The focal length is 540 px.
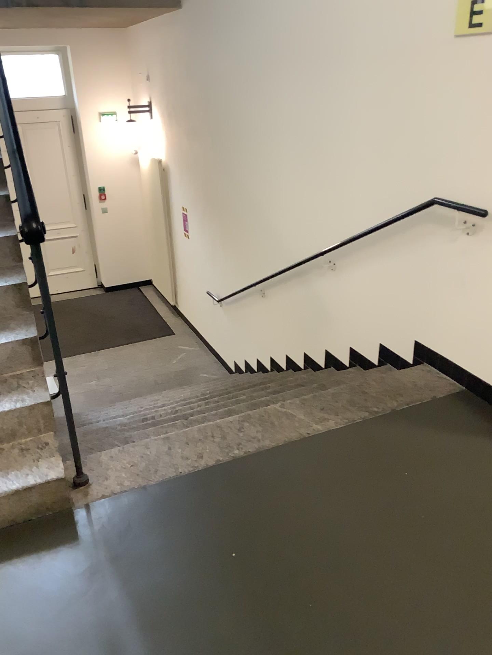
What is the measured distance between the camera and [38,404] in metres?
2.20

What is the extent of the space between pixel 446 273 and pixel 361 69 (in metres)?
1.23

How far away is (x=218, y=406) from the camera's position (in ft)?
10.2

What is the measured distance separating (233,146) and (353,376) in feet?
8.60

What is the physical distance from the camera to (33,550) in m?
1.84

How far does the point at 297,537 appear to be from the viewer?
6.13 ft

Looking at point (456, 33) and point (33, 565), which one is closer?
point (33, 565)

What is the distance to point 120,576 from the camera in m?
1.74

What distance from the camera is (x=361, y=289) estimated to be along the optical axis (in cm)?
340

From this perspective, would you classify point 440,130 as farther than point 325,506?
Yes

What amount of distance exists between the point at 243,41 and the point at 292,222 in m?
1.52

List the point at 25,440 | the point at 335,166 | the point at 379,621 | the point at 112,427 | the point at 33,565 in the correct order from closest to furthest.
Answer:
the point at 379,621 → the point at 33,565 → the point at 25,440 → the point at 112,427 → the point at 335,166

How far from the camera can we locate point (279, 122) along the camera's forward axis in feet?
12.9

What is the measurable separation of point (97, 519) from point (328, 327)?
2.30 meters

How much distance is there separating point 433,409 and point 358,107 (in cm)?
171

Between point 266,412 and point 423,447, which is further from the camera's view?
point 266,412

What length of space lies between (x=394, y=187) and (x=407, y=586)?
1.99 m

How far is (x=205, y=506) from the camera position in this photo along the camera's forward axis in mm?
2018

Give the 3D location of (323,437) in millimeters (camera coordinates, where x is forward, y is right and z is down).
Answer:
(2398, 344, 518)

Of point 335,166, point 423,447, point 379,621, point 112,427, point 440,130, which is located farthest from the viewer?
point 335,166

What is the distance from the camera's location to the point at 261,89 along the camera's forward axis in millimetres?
4105

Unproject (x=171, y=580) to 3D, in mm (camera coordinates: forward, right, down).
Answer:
(1718, -232, 825)

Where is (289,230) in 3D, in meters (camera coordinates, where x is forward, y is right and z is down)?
(4.09, 0.34, -0.68)
